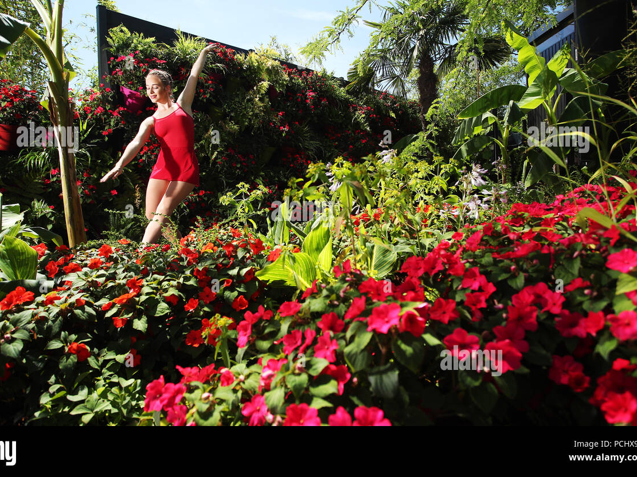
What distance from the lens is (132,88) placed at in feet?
18.3

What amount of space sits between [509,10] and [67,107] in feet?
17.2

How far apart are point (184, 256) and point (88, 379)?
788 mm

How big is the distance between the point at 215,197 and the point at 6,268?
4.14 metres

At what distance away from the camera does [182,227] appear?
18.7 ft

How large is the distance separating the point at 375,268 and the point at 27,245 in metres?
1.90

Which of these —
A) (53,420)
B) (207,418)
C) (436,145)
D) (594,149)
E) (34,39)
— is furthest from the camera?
(436,145)

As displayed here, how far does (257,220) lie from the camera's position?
569 centimetres

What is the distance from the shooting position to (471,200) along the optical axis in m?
2.16

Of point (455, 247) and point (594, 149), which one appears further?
point (594, 149)

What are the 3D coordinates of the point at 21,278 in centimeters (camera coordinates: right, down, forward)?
(-163, 22, 204)

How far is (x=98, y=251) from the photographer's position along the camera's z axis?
240 centimetres

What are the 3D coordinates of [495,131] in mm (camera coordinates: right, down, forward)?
(2750, -1659, 6125)

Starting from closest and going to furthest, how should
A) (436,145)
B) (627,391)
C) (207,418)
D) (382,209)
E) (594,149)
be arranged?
(627,391), (207,418), (382,209), (594,149), (436,145)

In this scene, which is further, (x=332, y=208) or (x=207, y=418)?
(x=332, y=208)

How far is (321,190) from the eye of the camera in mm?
1793

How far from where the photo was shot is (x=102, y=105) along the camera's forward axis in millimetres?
5433

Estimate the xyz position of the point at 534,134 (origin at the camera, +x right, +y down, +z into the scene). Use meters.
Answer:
(2.55, -1.22, 4.67)

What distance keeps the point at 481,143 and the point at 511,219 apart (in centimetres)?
338

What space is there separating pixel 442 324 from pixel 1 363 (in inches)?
59.5

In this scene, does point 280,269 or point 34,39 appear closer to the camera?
point 280,269

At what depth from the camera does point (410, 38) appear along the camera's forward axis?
26.9 feet

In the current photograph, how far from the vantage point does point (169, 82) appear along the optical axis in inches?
154
